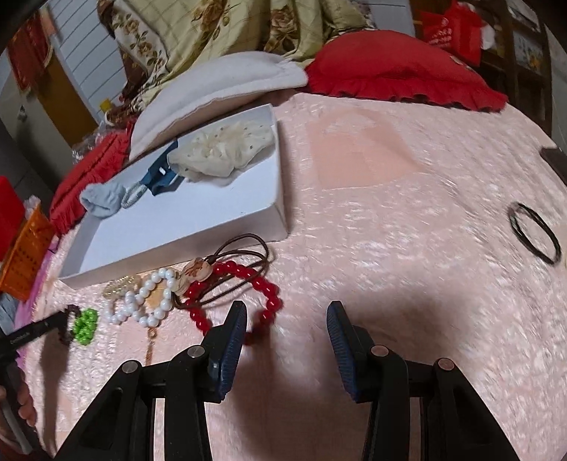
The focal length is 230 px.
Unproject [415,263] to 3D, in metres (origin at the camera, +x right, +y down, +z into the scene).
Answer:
(0.081, 0.019, 0.123)

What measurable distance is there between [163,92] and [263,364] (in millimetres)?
540

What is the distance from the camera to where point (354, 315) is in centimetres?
11.7

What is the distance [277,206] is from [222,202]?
85 mm

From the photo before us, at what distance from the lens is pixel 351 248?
14.4 cm

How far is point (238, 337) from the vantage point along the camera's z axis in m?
0.09

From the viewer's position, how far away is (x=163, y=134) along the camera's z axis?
0.37m

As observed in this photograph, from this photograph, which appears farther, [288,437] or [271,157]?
[271,157]

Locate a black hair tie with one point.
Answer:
[533, 232]

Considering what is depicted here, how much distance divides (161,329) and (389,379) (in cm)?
16.0

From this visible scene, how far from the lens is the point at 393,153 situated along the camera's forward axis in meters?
0.18

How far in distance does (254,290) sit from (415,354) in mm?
106

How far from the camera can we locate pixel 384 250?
13.6cm

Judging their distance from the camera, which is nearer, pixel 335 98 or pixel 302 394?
pixel 302 394

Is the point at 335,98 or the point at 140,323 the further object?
the point at 335,98

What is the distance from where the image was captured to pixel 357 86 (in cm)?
29.4

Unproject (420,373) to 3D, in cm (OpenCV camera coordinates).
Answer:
(5.1, 5.1, 6.1)

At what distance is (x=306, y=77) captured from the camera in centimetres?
30.6

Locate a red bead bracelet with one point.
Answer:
(269, 290)

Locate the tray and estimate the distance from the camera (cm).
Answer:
(192, 223), 20.7 cm
